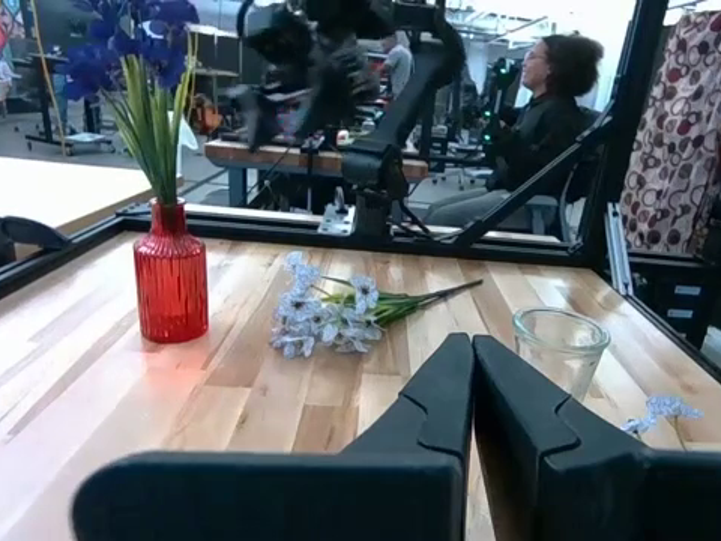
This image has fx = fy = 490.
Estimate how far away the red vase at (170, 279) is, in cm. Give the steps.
Physical size ≈ 12.4 cm
Opposite edges: (166, 207), (175, 342)
Size in pixels = sqrt((175 - 166)^2 + (342 - 207)^2) = 135 px
Distance = focal length * physical size / size in pixels = 490 * 12.4 / 135 = 45.0 cm
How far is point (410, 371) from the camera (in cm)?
45.2
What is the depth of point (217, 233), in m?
0.737
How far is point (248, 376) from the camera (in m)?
0.414
